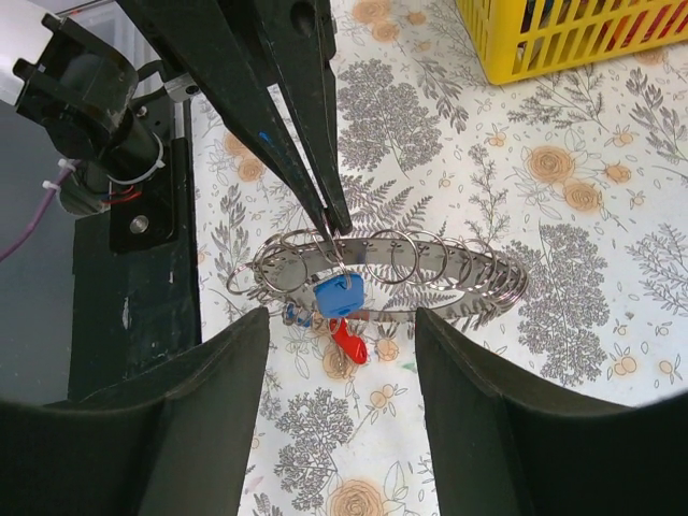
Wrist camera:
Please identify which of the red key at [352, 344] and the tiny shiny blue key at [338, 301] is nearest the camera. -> The tiny shiny blue key.
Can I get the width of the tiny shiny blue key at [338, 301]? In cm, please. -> 2.1 cm.
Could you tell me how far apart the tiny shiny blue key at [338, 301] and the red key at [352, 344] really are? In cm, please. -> 14.9 cm.
